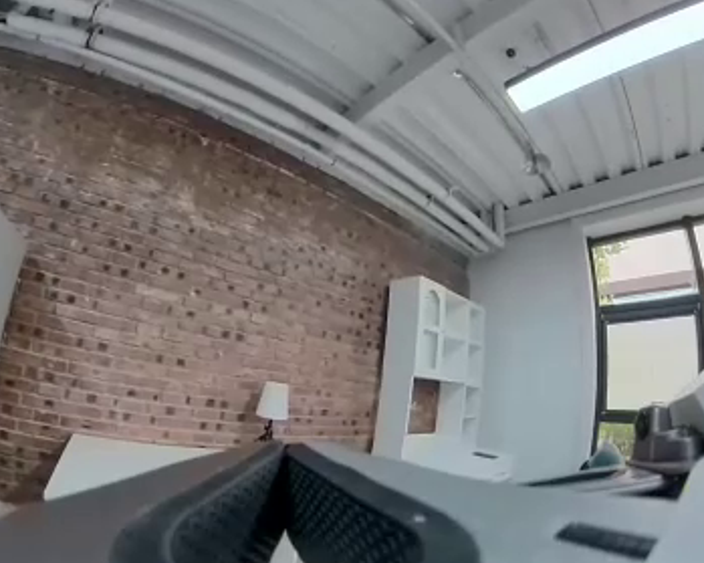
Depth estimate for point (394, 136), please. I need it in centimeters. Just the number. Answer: 224
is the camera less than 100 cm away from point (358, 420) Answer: No.
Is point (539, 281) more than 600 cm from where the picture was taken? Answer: No.
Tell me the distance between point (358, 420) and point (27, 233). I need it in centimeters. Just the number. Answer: 216
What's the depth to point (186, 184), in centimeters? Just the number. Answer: 141
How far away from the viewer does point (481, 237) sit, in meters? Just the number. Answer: 2.96
